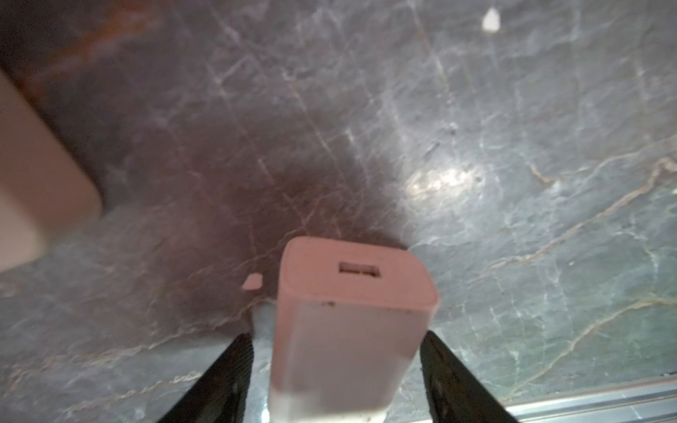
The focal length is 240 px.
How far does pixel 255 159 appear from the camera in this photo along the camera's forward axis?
69 mm

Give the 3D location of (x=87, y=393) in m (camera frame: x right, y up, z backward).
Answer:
(-0.116, -0.080, -0.111)

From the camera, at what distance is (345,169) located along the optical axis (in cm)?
7.2

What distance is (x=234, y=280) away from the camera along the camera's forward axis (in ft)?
0.287

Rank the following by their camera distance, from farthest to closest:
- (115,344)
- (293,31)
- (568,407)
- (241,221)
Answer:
(568,407) > (115,344) > (241,221) > (293,31)

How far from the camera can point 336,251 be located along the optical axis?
3.03 inches

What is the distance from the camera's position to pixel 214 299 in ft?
0.298

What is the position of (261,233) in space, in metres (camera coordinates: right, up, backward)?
(-0.025, -0.008, -0.080)

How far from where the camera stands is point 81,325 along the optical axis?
0.093 metres

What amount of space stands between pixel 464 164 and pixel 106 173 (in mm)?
106

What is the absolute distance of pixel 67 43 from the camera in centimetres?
5.5

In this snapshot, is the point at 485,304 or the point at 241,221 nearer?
the point at 241,221

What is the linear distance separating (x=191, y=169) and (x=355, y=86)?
0.168ft

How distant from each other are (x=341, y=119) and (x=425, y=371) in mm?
90

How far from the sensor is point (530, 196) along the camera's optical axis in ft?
0.262

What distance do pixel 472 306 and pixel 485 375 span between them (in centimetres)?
5.2

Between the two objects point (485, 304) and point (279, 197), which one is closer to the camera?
point (279, 197)
